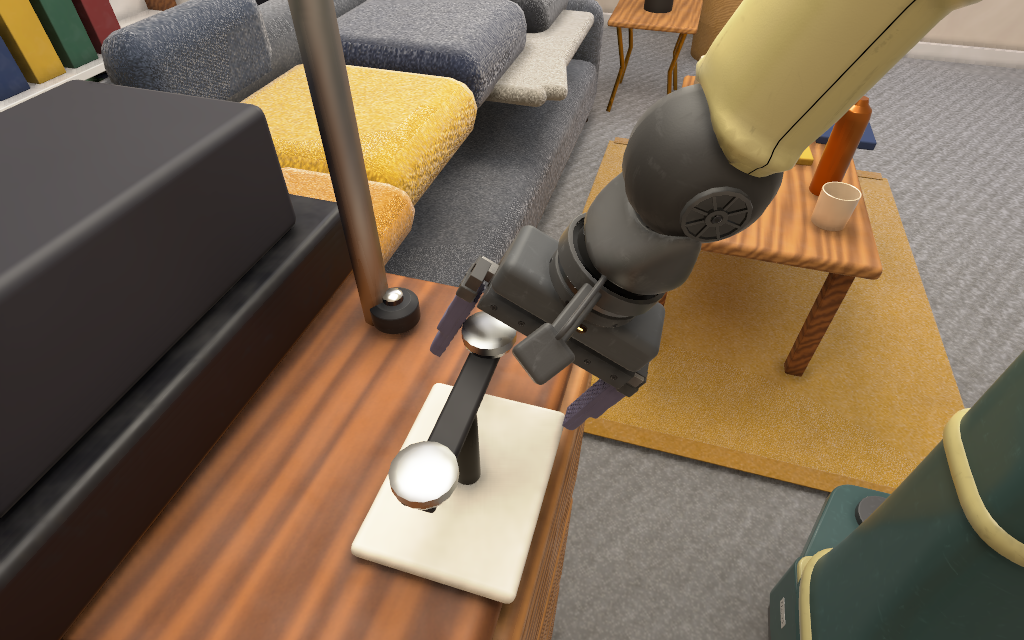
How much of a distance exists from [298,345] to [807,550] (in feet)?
3.385

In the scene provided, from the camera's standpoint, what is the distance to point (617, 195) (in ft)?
1.049

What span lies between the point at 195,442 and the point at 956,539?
2.718 ft

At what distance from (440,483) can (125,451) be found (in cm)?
22.3

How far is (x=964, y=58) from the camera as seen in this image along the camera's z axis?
140.83 inches

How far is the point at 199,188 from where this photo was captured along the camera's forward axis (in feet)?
1.393

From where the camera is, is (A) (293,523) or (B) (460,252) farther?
(B) (460,252)

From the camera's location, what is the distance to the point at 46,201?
0.365 m

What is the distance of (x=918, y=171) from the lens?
2621 millimetres

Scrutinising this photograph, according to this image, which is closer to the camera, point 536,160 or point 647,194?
point 647,194

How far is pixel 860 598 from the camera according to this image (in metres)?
0.858

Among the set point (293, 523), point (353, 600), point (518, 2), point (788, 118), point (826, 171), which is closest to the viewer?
point (788, 118)

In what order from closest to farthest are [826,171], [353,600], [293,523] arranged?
1. [353,600]
2. [293,523]
3. [826,171]

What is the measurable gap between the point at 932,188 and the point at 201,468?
3.017 metres

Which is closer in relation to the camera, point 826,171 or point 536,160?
point 826,171

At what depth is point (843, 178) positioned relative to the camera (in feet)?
5.436

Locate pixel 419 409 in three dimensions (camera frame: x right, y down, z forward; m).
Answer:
(-0.080, 0.077, 0.496)

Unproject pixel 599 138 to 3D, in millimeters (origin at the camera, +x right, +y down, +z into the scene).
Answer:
(434, -901, 2845)

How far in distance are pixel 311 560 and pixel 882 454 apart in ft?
5.241

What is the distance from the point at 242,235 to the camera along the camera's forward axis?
47.9 centimetres

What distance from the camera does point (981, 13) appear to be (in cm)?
344.7

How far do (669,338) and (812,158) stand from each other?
26.54 inches

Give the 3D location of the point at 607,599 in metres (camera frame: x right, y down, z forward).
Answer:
(0.211, 0.617, 1.264)
